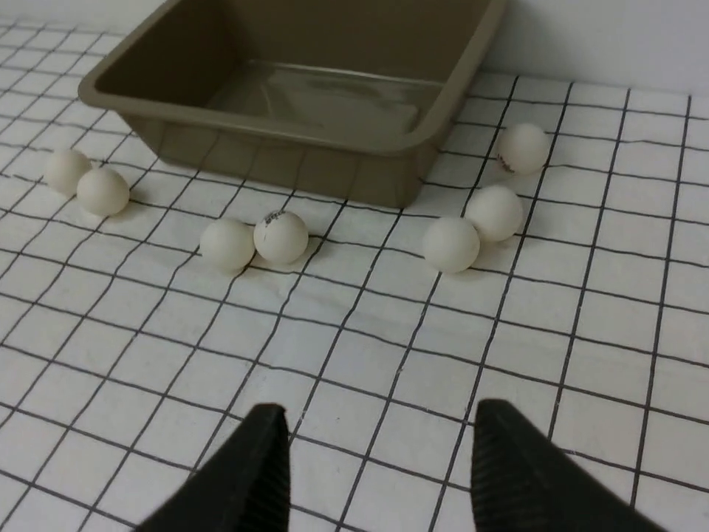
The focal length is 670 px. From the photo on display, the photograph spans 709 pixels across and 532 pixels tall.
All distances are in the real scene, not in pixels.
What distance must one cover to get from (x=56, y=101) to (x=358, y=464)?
0.535 metres

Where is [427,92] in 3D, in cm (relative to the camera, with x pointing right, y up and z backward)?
(6.8, 16.0, -62.4)

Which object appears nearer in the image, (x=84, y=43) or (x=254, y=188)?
(x=254, y=188)

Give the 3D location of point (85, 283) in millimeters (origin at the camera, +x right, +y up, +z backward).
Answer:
(-210, -14, -526)

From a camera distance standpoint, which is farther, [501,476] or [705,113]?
[705,113]

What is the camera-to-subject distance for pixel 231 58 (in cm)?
67.9

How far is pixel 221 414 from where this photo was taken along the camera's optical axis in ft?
1.414

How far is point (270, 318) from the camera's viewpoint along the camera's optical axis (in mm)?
476

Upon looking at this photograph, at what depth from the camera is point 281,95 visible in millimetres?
651

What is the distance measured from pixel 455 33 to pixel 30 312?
16.60 inches

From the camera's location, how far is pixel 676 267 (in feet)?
1.507

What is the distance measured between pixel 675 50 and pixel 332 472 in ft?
1.435

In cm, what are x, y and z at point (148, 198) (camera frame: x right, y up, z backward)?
(-17.8, 5.9, -58.4)

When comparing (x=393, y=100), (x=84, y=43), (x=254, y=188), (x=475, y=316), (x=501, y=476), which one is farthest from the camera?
(x=84, y=43)

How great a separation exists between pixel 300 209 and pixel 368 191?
0.204 ft

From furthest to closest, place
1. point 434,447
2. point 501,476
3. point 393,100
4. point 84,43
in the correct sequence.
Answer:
1. point 84,43
2. point 393,100
3. point 434,447
4. point 501,476

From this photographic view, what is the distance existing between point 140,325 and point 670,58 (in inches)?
18.73

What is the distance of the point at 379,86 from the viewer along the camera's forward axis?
64.0 centimetres

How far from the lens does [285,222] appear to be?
0.489 meters

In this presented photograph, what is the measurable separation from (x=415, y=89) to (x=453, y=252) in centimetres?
23.0

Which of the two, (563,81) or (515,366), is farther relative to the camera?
(563,81)

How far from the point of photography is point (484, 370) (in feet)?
1.395

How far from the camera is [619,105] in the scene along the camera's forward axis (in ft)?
1.912
